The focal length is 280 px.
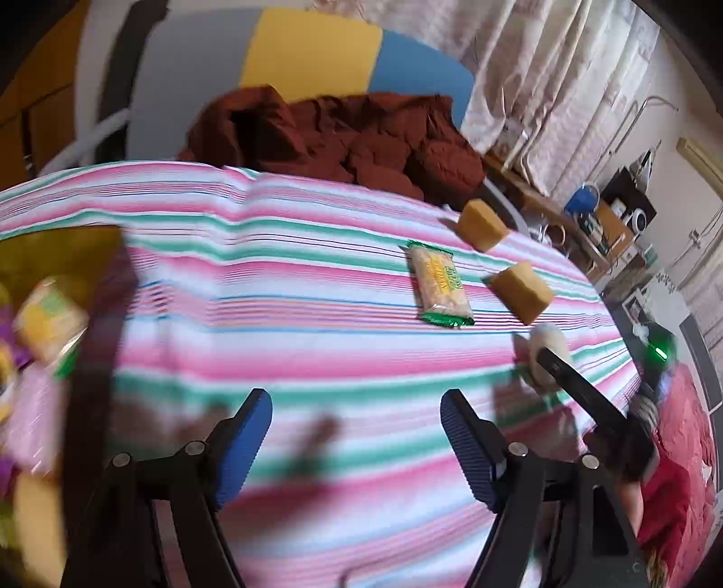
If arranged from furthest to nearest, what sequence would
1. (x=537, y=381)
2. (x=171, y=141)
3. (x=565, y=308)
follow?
(x=171, y=141)
(x=565, y=308)
(x=537, y=381)

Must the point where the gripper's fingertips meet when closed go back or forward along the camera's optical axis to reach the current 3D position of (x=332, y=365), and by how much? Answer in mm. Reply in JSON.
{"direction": "forward", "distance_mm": 61}

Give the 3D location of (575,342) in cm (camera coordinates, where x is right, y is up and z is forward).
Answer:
(35.4, -4.2, 34.1)

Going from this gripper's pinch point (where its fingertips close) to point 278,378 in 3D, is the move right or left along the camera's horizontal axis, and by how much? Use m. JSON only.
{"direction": "left", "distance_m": 0.049}

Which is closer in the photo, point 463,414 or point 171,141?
point 463,414

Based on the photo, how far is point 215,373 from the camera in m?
0.163

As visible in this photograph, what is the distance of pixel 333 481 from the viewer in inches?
5.63

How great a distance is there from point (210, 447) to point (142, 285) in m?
0.170

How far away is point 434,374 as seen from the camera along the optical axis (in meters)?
0.217

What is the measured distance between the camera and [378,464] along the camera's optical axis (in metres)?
0.158

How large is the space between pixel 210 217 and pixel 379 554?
31.5 centimetres

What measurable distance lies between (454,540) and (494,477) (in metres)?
0.129

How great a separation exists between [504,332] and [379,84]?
2.618 ft

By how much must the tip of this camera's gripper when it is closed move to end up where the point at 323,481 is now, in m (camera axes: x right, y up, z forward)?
(-0.018, -0.062, 0.011)

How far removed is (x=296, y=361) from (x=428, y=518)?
0.462 ft

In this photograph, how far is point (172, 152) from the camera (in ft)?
2.008

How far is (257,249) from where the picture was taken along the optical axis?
0.780ft

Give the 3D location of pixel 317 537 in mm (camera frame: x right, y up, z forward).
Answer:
(-21, -124, 119)

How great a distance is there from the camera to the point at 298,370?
0.180 meters

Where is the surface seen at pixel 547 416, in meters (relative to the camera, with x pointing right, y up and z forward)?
(0.205, -0.107, 0.229)

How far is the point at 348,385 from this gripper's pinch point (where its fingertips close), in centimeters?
5.7

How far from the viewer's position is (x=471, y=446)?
79mm

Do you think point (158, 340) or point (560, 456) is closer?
point (158, 340)

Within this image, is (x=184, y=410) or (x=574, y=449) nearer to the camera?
(x=184, y=410)

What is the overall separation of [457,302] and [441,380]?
0.269 feet

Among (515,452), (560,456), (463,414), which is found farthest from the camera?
(560,456)

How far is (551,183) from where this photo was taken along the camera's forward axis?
1102mm
